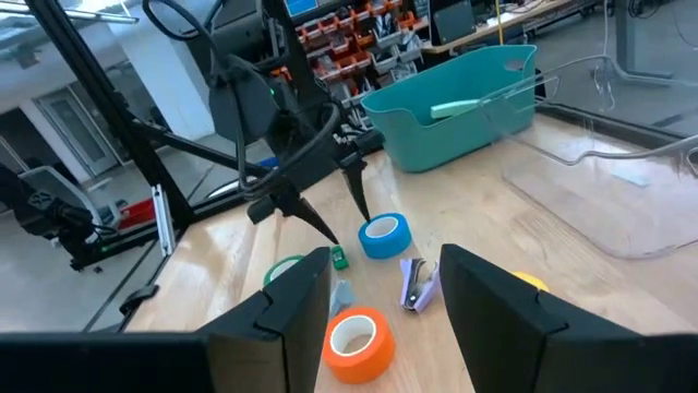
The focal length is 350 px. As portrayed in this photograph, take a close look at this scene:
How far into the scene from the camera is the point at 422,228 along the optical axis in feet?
1.47

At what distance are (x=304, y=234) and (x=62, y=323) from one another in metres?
2.70

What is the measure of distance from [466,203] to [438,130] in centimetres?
14.2

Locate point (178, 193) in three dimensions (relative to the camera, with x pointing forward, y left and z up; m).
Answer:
(0.744, 0.365, 0.012)

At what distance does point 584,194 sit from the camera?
0.39m

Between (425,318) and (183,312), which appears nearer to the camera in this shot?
(425,318)

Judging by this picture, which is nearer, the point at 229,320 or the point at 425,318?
the point at 229,320

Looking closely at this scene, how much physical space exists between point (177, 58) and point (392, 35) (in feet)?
12.28

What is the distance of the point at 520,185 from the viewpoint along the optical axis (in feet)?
1.49

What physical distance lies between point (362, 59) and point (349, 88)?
0.702ft

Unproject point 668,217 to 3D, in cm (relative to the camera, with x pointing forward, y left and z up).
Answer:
(32.3, -29.2, -1.7)

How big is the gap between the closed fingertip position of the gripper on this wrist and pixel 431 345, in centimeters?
22.4

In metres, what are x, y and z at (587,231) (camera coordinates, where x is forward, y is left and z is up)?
(0.343, -0.231, -0.032)

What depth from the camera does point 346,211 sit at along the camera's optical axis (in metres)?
0.57

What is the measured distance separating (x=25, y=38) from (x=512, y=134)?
5969 mm

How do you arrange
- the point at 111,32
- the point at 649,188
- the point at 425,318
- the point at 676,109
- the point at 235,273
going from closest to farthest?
1. the point at 425,318
2. the point at 649,188
3. the point at 235,273
4. the point at 676,109
5. the point at 111,32

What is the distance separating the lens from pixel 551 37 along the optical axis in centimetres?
395.5

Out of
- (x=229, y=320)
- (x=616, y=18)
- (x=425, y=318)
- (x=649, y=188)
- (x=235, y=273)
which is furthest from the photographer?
(x=616, y=18)

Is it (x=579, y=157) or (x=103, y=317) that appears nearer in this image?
(x=579, y=157)

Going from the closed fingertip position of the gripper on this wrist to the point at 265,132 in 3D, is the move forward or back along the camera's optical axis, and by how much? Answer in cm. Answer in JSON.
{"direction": "forward", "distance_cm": 21.5}

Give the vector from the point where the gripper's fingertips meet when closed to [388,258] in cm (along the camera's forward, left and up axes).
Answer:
(31.4, -3.4, -5.2)

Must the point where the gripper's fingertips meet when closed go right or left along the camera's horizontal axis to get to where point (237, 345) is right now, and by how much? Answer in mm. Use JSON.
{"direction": "left", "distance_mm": 24}

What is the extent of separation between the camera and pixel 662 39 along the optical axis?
3.06 meters

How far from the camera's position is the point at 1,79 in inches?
169.05

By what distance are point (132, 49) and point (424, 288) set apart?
18.550 feet

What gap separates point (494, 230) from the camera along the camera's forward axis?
39.5 centimetres

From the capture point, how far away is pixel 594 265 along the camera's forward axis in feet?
1.01
